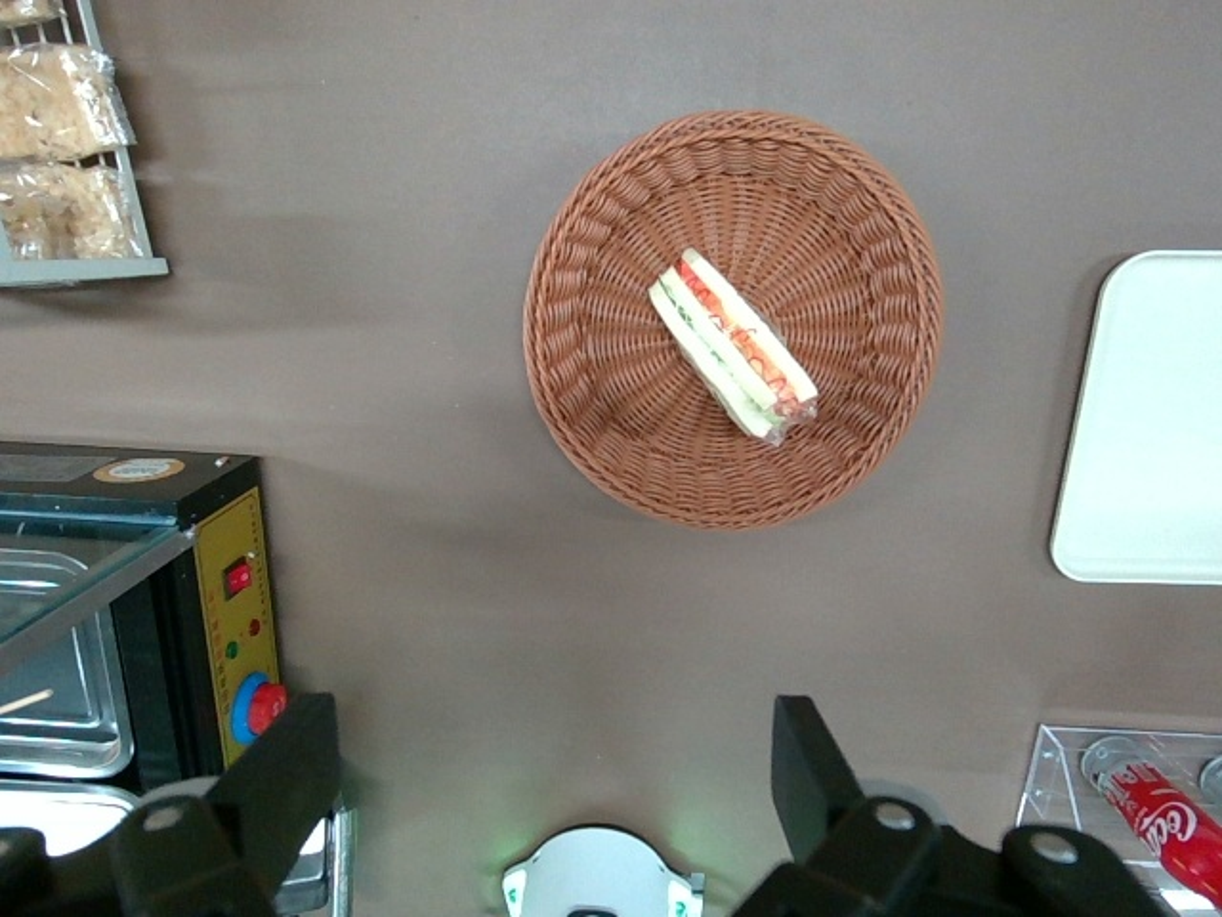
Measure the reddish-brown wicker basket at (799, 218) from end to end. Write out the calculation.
Physical span ≈ 28.9 cm
Edges: (733, 111), (733, 528)
Span in pixels = 528 − 111 = 417 px
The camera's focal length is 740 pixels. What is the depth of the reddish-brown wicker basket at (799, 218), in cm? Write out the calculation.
Depth = focal length × physical span ÷ span in pixels = 740 × 28.9 ÷ 417 = 51.3 cm
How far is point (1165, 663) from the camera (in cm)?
64.0
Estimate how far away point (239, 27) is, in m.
0.523
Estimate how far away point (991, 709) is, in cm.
66.2
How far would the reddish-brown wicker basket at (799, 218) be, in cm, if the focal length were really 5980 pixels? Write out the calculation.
Depth = focal length × physical span ÷ span in pixels = 5980 × 28.9 ÷ 417 = 414.4 cm
